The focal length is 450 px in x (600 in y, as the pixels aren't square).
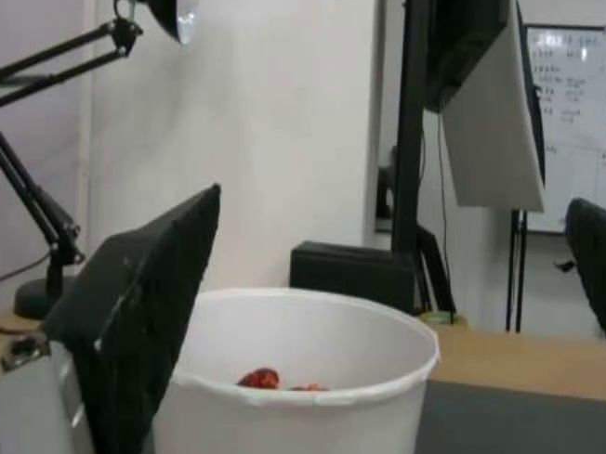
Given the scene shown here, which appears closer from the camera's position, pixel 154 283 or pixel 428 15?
pixel 154 283

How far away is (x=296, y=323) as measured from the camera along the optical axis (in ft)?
1.514

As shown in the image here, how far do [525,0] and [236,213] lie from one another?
2491 mm

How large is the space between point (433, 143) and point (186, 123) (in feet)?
7.377

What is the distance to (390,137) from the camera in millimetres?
2870

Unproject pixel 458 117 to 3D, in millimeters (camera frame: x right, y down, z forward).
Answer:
(696, -370, 1932)

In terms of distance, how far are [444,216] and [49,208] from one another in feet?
8.285

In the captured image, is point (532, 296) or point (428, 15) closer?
point (428, 15)

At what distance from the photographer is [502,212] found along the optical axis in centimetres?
282.5

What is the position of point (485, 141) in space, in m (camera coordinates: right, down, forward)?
(0.783, -0.277, 1.843)

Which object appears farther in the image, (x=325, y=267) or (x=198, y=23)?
(x=198, y=23)

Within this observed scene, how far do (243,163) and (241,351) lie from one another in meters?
0.478

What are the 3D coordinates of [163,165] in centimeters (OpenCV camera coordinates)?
(-27.0, -9.2, 91.6)

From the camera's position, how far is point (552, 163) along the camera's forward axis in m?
2.627

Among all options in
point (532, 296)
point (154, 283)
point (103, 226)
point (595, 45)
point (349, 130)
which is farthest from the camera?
point (532, 296)

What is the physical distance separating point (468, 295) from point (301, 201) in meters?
2.360

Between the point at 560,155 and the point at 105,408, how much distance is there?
9.966 feet

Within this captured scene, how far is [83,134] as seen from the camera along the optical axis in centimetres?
89.9

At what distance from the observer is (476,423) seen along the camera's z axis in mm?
457

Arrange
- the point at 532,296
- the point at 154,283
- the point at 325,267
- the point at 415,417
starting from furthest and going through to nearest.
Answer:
the point at 532,296 > the point at 325,267 > the point at 415,417 > the point at 154,283

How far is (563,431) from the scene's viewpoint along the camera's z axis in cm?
44.4

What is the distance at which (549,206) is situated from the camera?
2.651 meters

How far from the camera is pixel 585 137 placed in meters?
2.550
